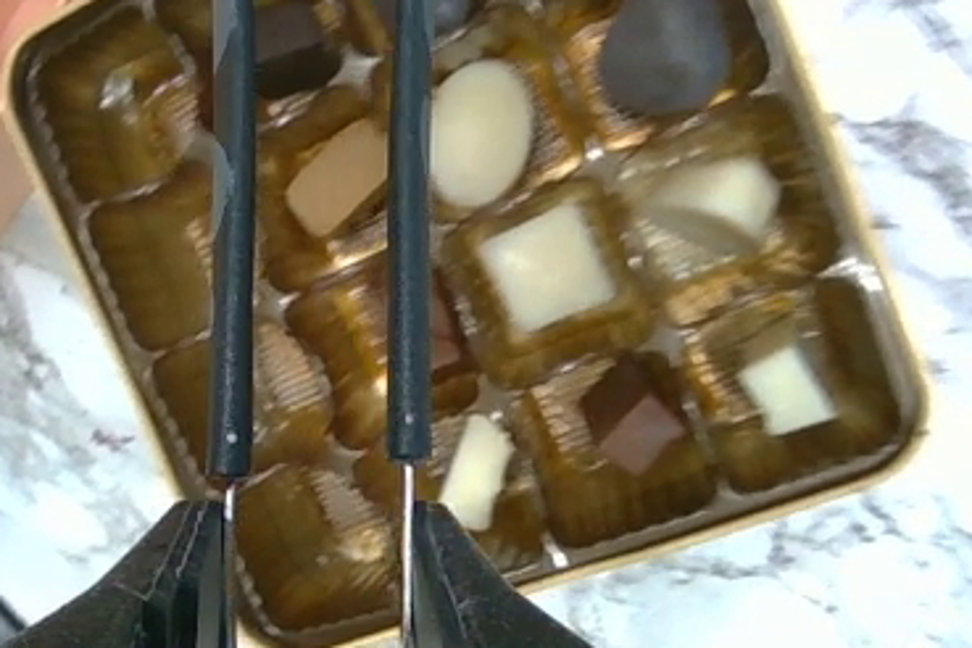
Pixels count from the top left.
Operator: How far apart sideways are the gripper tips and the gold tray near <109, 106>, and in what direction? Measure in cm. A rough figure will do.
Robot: Left: 7 cm.
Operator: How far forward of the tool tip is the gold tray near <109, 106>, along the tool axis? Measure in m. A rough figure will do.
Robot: 0.17 m.
